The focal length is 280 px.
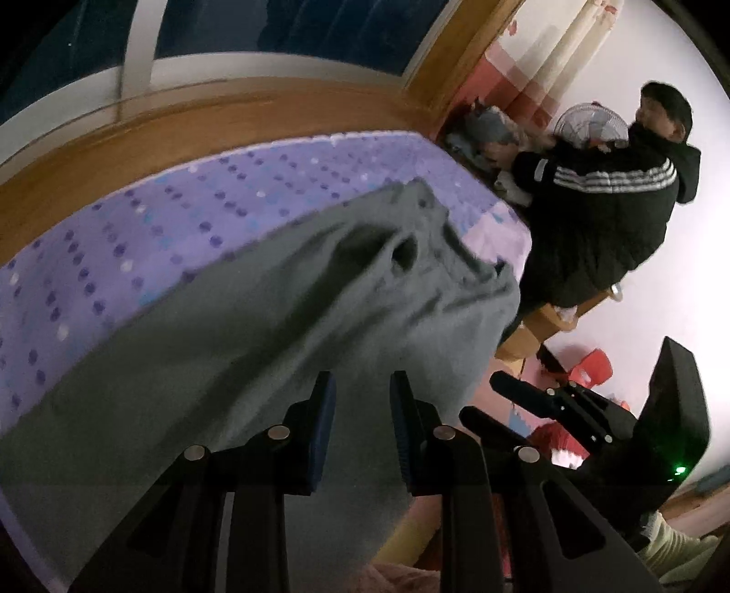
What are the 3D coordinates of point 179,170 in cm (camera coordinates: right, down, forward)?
(-21.7, -16.2, 25.1)

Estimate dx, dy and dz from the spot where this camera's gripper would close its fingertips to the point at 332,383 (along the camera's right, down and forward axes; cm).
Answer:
(-1.3, -0.2, -1.2)

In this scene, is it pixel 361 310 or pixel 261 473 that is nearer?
pixel 261 473

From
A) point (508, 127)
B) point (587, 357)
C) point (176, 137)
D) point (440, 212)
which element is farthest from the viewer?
point (587, 357)

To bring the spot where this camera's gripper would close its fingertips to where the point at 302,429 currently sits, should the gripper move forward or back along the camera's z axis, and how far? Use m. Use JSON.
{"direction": "back", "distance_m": 0.047}

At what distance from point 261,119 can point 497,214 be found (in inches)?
19.97

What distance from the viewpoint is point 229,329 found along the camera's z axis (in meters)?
0.18

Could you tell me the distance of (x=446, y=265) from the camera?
348 millimetres

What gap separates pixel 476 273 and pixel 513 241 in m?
0.23

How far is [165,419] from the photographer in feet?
0.44

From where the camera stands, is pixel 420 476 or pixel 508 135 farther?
pixel 508 135

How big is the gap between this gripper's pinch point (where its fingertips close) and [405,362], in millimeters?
117

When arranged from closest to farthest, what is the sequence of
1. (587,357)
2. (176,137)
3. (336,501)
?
(336,501) < (176,137) < (587,357)

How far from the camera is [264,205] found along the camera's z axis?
0.925 feet

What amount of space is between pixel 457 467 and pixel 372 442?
14.2 cm

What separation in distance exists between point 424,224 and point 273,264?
8.45 inches

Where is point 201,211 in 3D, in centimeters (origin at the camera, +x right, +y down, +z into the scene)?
(-16.4, -9.9, 24.2)

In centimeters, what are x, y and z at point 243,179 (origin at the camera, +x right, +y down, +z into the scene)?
(-14.3, -15.4, 29.0)

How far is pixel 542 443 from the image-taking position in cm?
78.0

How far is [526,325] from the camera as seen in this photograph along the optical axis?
1474mm

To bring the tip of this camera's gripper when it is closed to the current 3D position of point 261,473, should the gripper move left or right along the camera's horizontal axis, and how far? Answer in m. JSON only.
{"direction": "left", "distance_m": 0.026}

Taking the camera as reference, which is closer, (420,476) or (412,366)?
(420,476)

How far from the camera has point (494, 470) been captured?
6.5 cm

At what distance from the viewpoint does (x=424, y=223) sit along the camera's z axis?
35.3 centimetres

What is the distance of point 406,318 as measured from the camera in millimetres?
267

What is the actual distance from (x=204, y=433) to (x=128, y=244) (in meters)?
0.18

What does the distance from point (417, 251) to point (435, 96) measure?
0.65 meters
